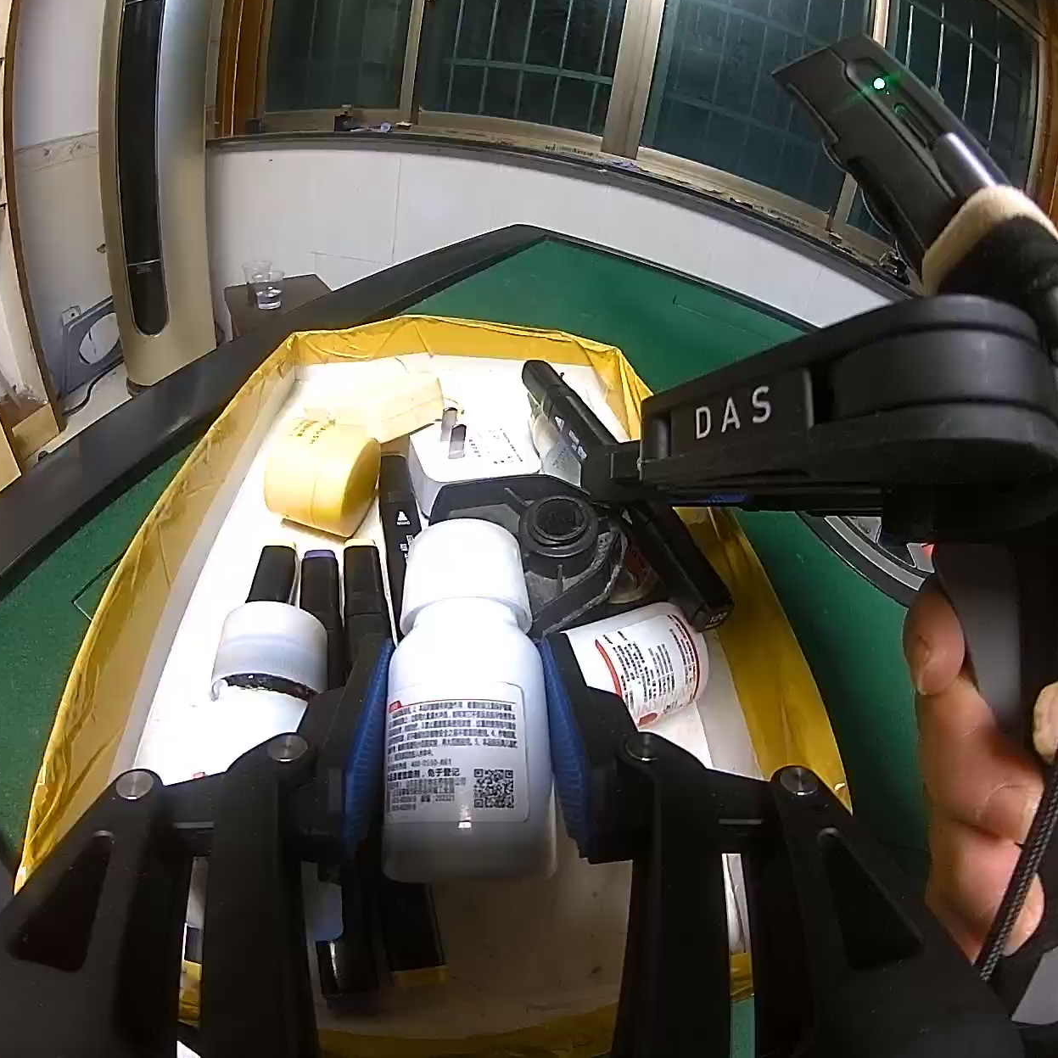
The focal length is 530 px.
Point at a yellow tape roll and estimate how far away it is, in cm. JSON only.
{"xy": [321, 470], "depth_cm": 16.9}
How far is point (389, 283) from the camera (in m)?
0.402
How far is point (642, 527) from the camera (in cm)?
14.7
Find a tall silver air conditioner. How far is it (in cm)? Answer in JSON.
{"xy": [148, 232], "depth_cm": 115.1}
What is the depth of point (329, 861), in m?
0.064
